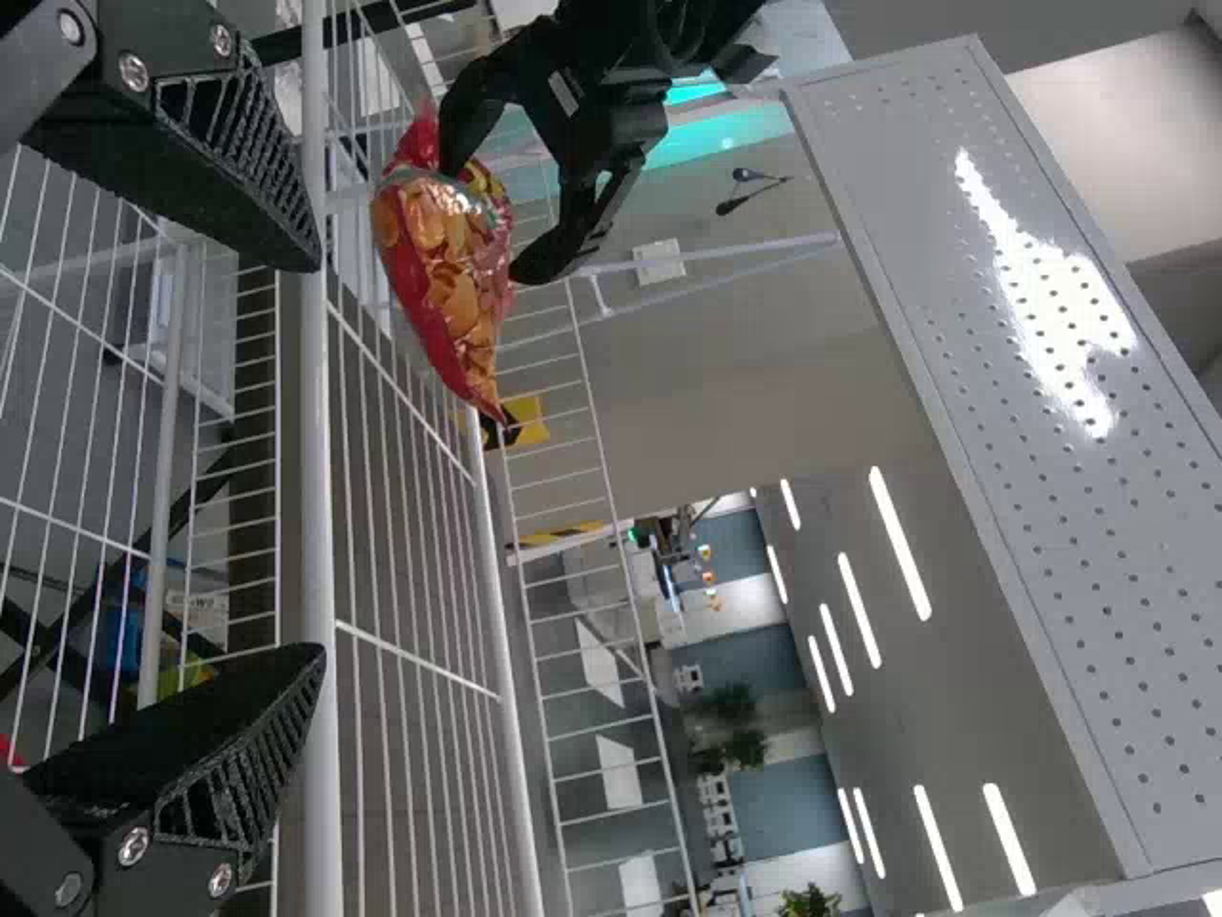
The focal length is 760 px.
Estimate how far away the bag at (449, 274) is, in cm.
49.2
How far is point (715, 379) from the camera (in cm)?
178.5
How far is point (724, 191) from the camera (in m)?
1.99
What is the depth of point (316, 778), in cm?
27.0
